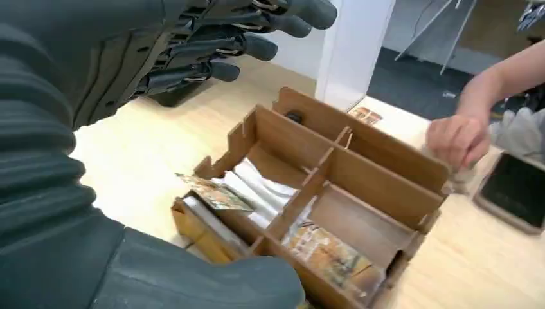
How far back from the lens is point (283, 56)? About 68.5 centimeters.
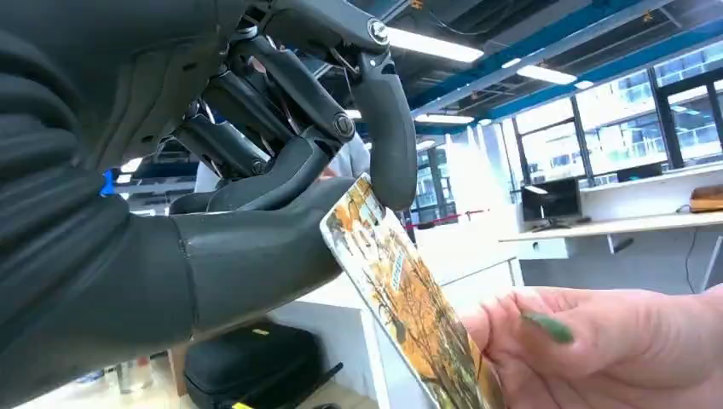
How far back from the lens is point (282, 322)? About 84.1 centimeters.
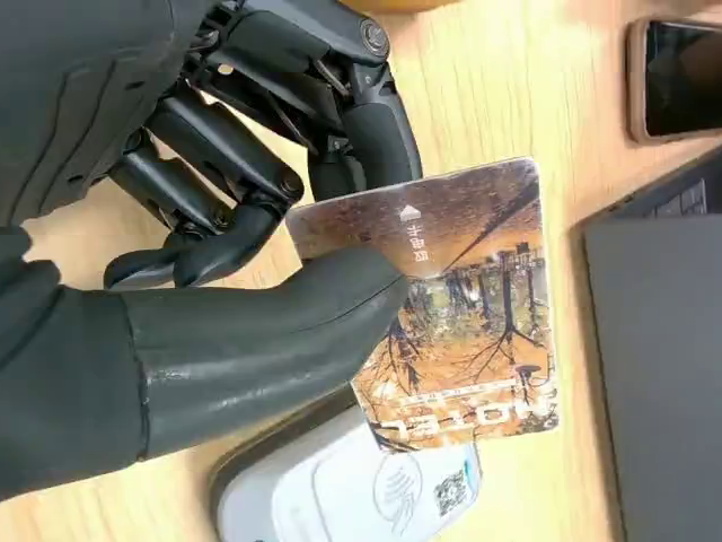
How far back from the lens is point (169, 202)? About 15.7 centimeters.
